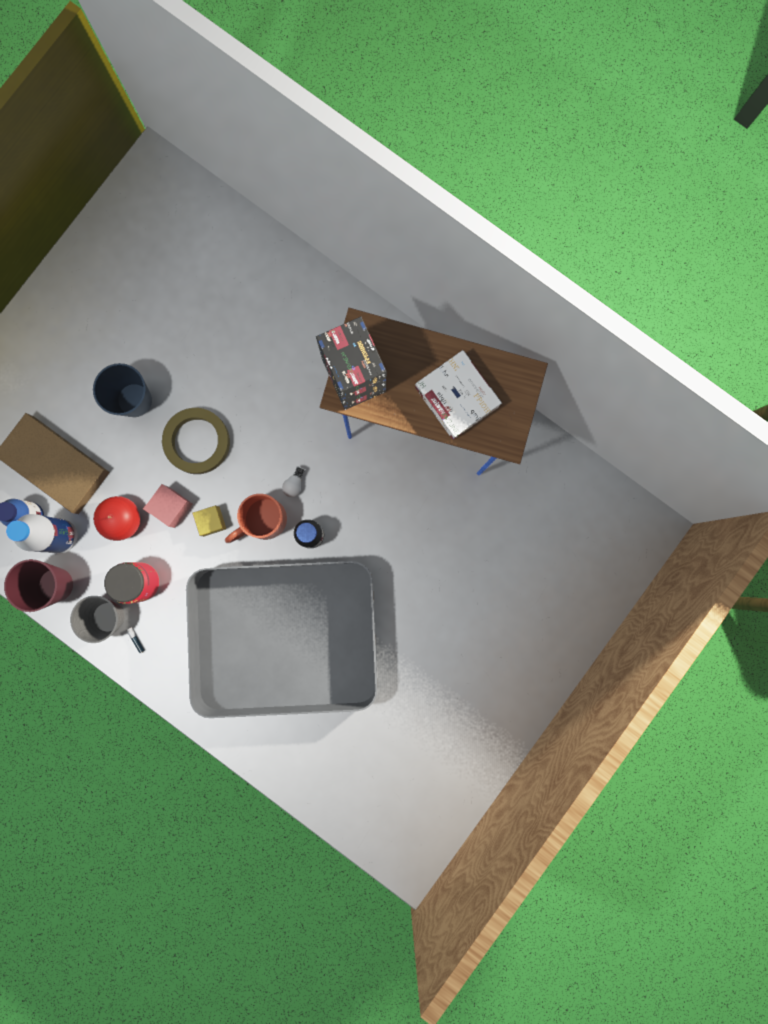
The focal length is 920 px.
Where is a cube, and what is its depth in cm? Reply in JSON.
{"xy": [168, 506], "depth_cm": 147.3}
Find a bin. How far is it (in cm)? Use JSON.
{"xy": [281, 639], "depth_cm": 150.6}
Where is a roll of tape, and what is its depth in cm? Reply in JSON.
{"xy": [178, 423], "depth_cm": 150.9}
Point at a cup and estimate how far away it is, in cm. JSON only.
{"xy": [96, 619], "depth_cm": 150.6}
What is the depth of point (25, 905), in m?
2.093
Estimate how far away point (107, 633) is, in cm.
148.7
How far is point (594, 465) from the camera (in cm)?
153.1
